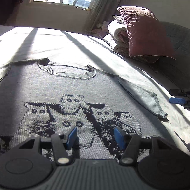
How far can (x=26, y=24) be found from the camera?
155.3 cm

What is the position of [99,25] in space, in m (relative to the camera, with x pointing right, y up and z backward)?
(0.086, 1.302, -1.728)

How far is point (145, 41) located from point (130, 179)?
0.837m

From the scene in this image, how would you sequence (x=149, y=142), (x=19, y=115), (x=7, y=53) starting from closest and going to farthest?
(x=149, y=142)
(x=19, y=115)
(x=7, y=53)

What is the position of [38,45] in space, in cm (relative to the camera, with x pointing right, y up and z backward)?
(-26.6, 23.8, -43.2)

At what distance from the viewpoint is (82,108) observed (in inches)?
7.91

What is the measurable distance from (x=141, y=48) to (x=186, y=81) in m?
0.461

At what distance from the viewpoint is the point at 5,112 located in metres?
0.130

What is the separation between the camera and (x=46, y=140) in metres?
0.084

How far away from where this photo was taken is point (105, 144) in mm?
154

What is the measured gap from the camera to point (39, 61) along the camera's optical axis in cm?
28.1

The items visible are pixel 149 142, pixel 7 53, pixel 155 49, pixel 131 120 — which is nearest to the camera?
pixel 149 142

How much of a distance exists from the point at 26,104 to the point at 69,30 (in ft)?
7.523

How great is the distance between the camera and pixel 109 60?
0.555 m

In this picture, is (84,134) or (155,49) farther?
(155,49)

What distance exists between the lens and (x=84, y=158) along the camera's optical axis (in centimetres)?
12.5

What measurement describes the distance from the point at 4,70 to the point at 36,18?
7.255ft

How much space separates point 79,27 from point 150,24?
1735 millimetres

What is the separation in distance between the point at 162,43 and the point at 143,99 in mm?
620

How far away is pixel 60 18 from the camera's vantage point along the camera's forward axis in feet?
5.731

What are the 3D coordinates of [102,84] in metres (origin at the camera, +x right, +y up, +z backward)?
(0.020, 0.029, -0.307)

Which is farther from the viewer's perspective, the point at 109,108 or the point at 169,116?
the point at 169,116

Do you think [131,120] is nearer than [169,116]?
Yes
